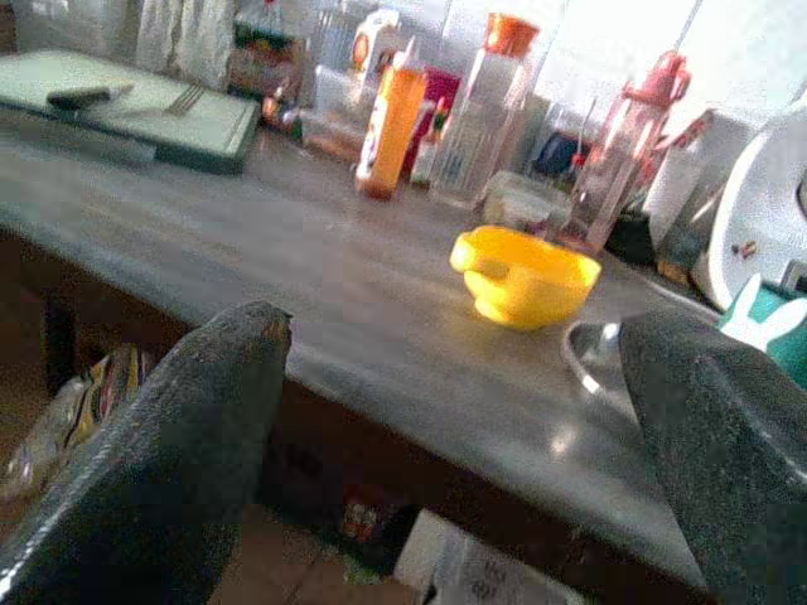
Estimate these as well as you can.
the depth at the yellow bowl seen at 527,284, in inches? 14.7 in
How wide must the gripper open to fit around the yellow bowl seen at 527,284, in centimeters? 10.5 cm
